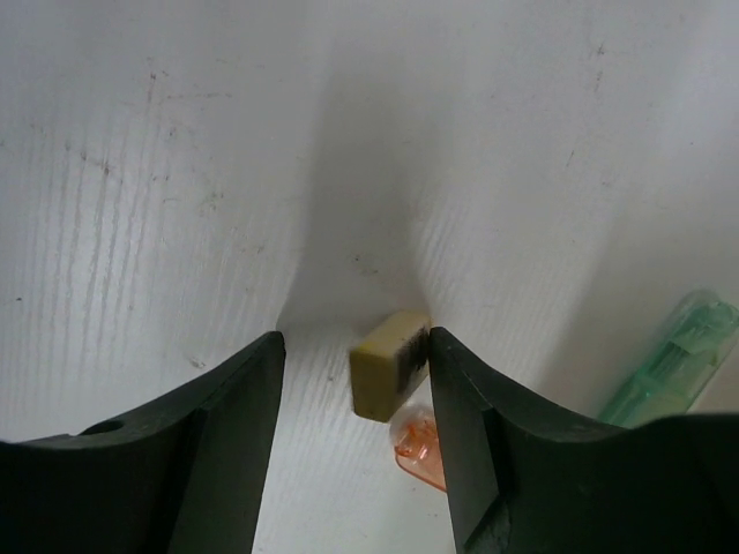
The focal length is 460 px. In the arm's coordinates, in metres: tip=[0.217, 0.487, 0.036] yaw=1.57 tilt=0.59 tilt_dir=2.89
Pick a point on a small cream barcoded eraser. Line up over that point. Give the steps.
Small cream barcoded eraser: at (388, 366)
Spot straight below the gripper: (355, 339)
Error right in the image ≈ 0.006 m
Error up in the image ≈ 0.002 m
Image right, in the arm's axes = (cos(yaw), sin(yaw)) = (cos(1.57), sin(1.57)) = (0.001, 1.000)
Image up, in the arm's axes = (-sin(yaw), cos(yaw)) = (-1.000, 0.001)
Move = error right * image right + error up * image up = 0.006 * (0.001, 1.000) + 0.002 * (-1.000, 0.001) = (-0.002, 0.006) m
Target = tip + move = (0.217, 0.487) + (-0.002, 0.006) = (0.215, 0.493) m
Distance to move = sqrt((-0.002)^2 + 0.006^2) = 0.006 m
Lined up before the move (within 0.02 m)? 0.006 < 0.02, so yes
